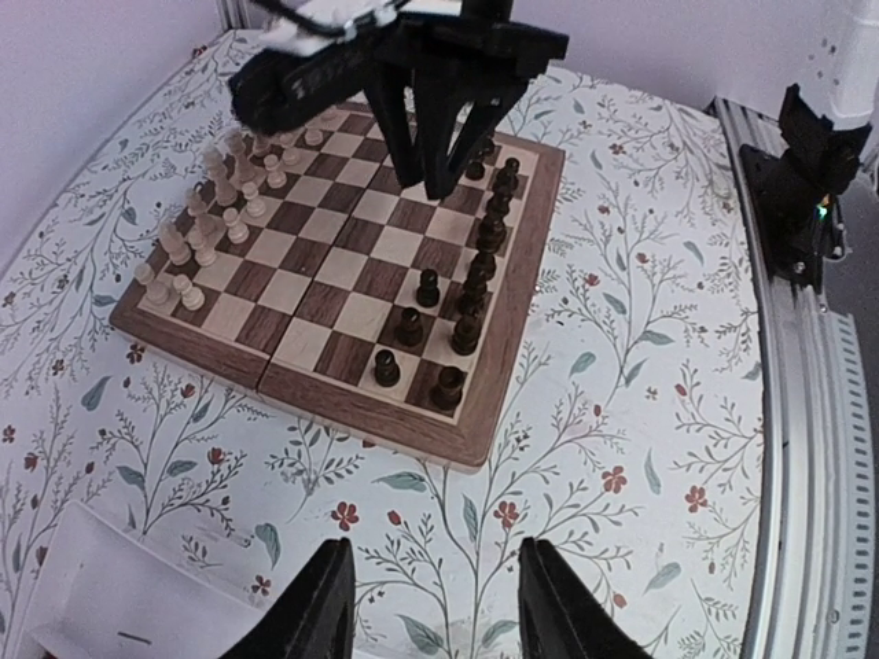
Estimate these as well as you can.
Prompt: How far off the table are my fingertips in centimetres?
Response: Roughly 17 cm.

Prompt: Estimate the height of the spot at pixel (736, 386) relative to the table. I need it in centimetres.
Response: Roughly 0 cm.

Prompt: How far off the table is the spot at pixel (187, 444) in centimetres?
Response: Roughly 0 cm.

